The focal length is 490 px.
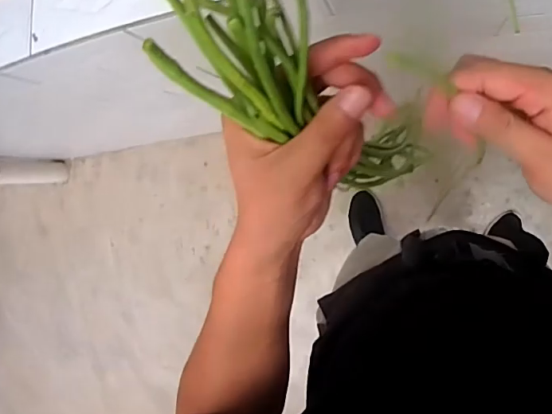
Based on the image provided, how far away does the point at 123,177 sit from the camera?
1.899 meters

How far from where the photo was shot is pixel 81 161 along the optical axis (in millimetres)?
1889

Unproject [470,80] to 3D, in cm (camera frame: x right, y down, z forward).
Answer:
(10.3, -6.8, 24.2)

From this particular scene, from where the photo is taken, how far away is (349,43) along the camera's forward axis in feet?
0.838

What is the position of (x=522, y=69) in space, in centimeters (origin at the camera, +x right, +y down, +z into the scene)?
(13.1, -7.4, 23.2)

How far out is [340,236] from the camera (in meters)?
1.509

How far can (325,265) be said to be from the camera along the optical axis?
4.817ft

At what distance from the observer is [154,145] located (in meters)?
1.941

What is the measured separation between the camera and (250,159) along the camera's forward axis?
0.933ft

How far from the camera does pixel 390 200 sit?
151.1 cm

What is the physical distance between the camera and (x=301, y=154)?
0.869 ft
